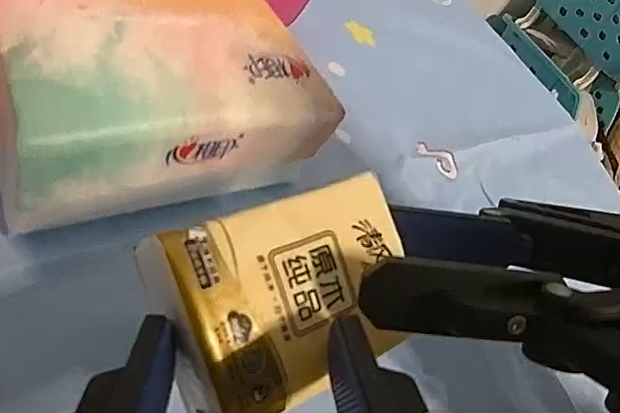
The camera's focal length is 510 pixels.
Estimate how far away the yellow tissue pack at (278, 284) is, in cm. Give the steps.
Actual size ≈ 5.0 cm
Edges: (254, 208), (315, 394)
Apparent size = √((315 - 254)² + (394 - 208)²) = 196 px
Depth = focal length · actual size / apparent size = 510 · 5.0 / 196 = 13.0 cm
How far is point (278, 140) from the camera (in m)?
0.191
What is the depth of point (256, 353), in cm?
11.7
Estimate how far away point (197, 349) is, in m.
0.113
